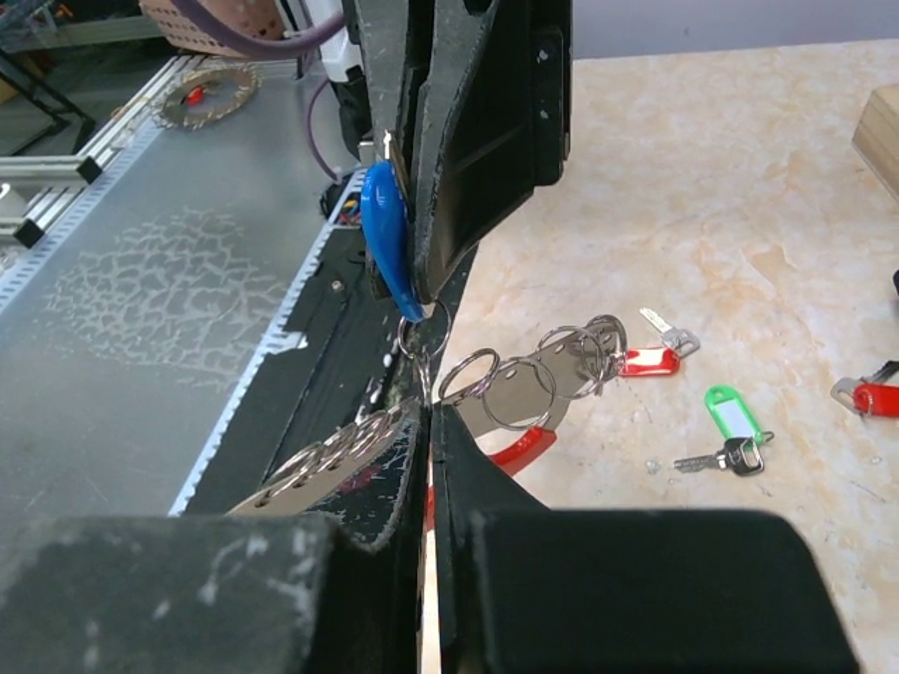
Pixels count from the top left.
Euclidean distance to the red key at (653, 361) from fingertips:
28.9 cm
